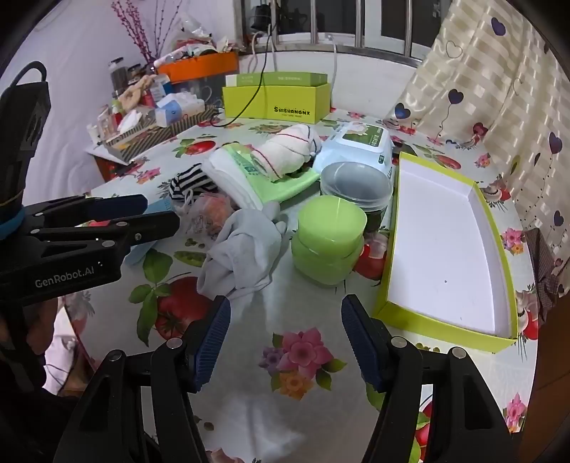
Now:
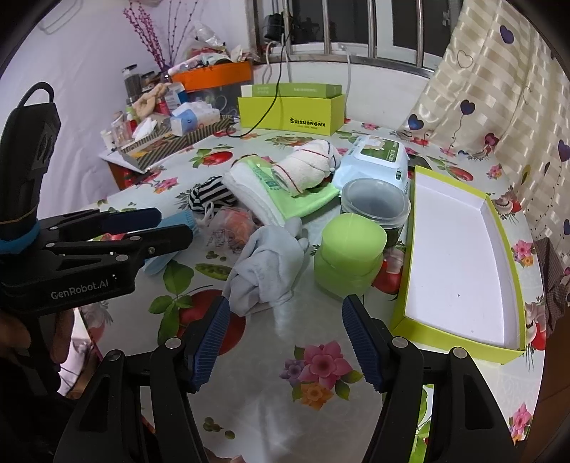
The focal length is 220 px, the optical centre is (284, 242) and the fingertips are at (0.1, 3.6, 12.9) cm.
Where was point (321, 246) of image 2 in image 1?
[299, 229]
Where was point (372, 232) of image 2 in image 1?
[351, 213]
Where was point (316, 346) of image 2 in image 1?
[295, 333]
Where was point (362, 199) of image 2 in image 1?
[342, 182]
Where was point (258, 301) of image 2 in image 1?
[234, 286]
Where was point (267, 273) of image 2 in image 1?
[242, 256]
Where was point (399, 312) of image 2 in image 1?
[382, 297]
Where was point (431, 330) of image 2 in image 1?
[417, 316]
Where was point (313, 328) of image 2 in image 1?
[292, 314]
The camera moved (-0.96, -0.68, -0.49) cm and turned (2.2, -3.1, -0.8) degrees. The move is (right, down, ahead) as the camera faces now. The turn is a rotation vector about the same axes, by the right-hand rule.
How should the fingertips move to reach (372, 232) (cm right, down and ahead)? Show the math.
In image 1: (351, 213)
Lens distortion: small
Corrected for the turn = (351, 213) rotated by (-2.2, 3.1, 0.8) degrees = (364, 222)
Parallax in y = 222 − 232 = -10 px
Pixels from centre = 222 − 242 = -20 px
Depth = (focal length × move down − pixels from centre × move ahead) ÷ parallax = (220 × (-0.68) − (-20) × (-0.49)) ÷ (-10) = (-149.6 − 9.8) ÷ (-10) = -159.4 ÷ (-10) = 15.9 cm
Right of the camera ≈ 6.8 cm
Down from the camera ≈ -0.8 cm
Offset = (right, down, depth) − fingertips = (6.8, -0.8, 15.9) − (0.1, 3.6, 12.9) = (6.7, -4.4, 3.0) cm
Would closing now pinch that exact spot? no
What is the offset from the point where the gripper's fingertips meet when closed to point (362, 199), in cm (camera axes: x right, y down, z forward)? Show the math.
In image 1: (342, 182)
Lens distortion: small
Corrected for the turn = (342, 182) rotated by (-2.2, 3.1, 0.8) degrees = (355, 191)
Parallax in y = 191 − 199 = -8 px, too small to triangulate
Depth ≈ 19.6 cm
Right of the camera ≈ 7.3 cm
Down from the camera ≈ -4.1 cm
Offset = (right, down, depth) − fingertips = (7.3, -4.1, 19.6) − (0.1, 3.6, 12.9) = (7.2, -7.7, 6.7) cm
Would closing now pinch that exact spot? no
